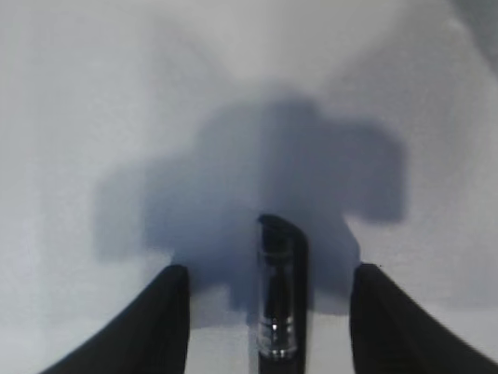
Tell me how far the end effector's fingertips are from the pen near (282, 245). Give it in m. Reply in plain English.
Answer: From the end effector fingertips to the pen near (282, 245) it is 0.017 m.
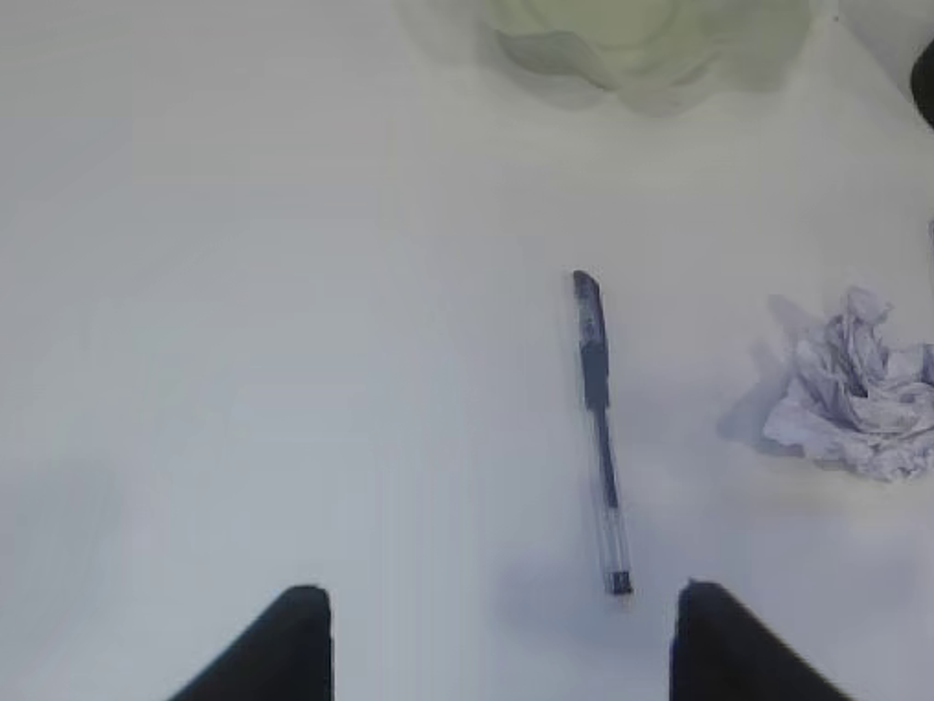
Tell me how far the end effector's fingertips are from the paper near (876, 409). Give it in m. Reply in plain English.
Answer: From the end effector fingertips to the paper near (876, 409) it is 0.326 m.
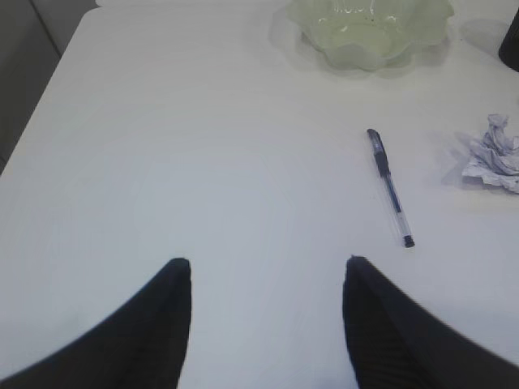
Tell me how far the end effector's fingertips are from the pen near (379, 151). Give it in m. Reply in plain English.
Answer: From the end effector fingertips to the pen near (379, 151) it is 0.354 m.
